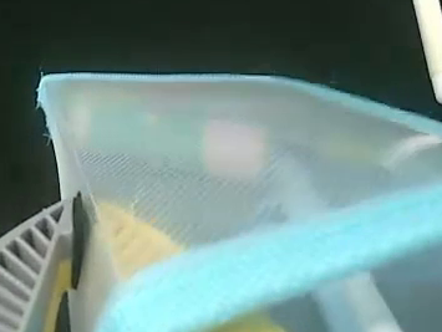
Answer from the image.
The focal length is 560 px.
> If I'm looking through this camera, how far away is the spot at (309, 36)?
approximately 31 cm
> If I'm looking through this camera, how far away is the spot at (222, 59)?
approximately 30 cm
> If I'm looking through this camera, how far away is the spot at (60, 43)?
approximately 29 cm
> If I'm looking through this camera, how far away is the spot at (426, 81)?
approximately 31 cm
> If I'm looking through this camera, how far away is the spot at (119, 34)?
approximately 30 cm
